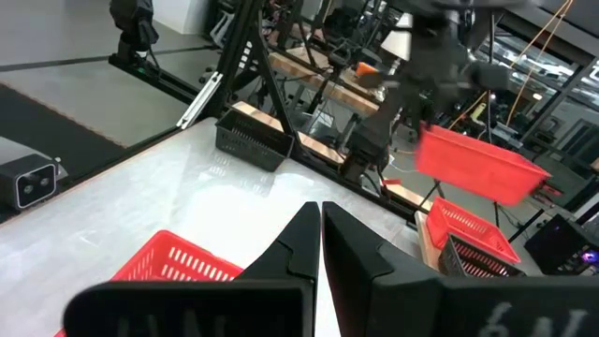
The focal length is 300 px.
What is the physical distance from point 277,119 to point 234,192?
330mm

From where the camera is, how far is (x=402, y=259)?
2.58 inches

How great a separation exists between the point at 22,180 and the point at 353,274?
378mm

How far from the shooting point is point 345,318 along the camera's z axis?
7.8cm

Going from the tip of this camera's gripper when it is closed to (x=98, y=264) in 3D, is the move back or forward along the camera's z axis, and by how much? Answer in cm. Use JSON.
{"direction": "forward", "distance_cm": 20.5}

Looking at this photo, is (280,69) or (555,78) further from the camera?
(555,78)

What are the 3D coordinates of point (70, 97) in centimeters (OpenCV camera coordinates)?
(-134.7, -41.5, 178.8)

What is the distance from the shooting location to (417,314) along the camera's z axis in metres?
0.043

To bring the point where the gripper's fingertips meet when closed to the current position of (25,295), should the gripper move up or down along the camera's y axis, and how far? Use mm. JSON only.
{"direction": "down", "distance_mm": 93}

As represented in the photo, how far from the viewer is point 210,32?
3.876 metres

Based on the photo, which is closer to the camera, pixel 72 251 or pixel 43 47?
pixel 72 251

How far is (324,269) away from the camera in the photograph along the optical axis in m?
0.446

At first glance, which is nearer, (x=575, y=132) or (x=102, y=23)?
(x=102, y=23)

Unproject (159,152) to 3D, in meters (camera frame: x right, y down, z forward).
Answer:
(-0.235, -0.027, 0.515)

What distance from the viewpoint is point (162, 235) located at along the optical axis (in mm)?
313

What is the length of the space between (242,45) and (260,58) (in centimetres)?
4.4

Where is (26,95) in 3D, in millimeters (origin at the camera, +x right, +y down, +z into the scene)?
(-1458, -386, 1623)

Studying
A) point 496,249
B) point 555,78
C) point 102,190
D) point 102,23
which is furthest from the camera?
point 555,78

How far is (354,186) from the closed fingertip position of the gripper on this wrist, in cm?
59.6

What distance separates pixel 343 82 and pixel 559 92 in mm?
4010

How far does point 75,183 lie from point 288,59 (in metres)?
1.494

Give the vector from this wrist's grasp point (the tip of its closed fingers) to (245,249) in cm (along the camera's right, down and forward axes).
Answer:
(-8.3, 9.3, 31.1)

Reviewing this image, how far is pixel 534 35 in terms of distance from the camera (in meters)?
3.922

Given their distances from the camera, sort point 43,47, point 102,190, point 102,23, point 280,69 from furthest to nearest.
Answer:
point 102,23
point 43,47
point 280,69
point 102,190

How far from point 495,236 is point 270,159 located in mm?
469

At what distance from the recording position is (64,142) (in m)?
1.453

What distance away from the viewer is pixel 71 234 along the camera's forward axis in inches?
12.92
